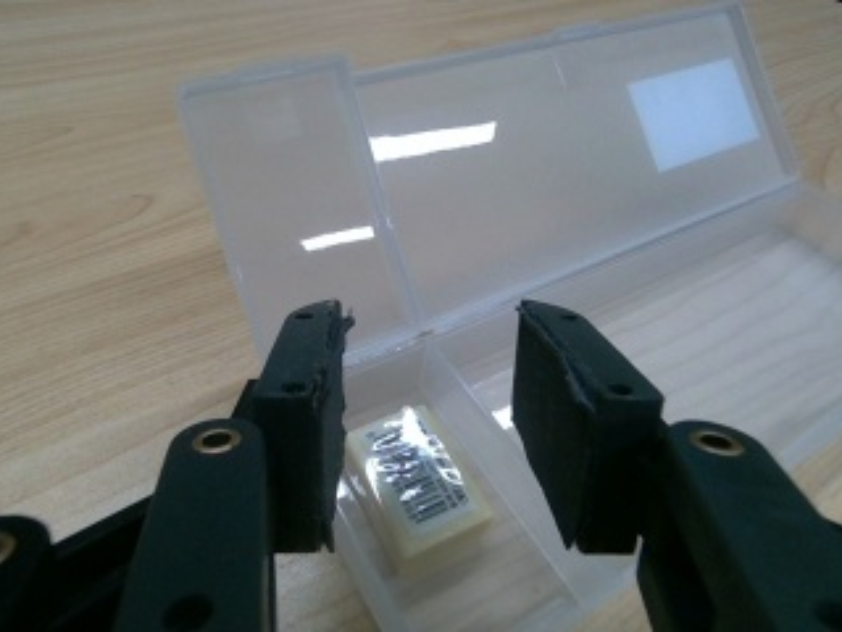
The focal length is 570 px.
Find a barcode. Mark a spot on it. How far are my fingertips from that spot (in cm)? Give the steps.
Where the fingertips would meet: at (422, 354), depth ≈ 11.4 cm
Barcode: at (422, 485), depth ≈ 12.7 cm
Ahead = object depth - fingertip depth = 12.7 - 11.4 = 1.3 cm
Right of the fingertips ≈ 0.1 cm
Down from the fingertips ≈ 3.0 cm
Straight-line distance = sqrt(ahead^2 + right^2 + down^2) = sqrt(1.3^2 + 0.1^2 + 3.0^2) = 3.3 cm
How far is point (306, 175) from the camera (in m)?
0.136
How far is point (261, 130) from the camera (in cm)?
13.0
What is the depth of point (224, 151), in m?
0.127
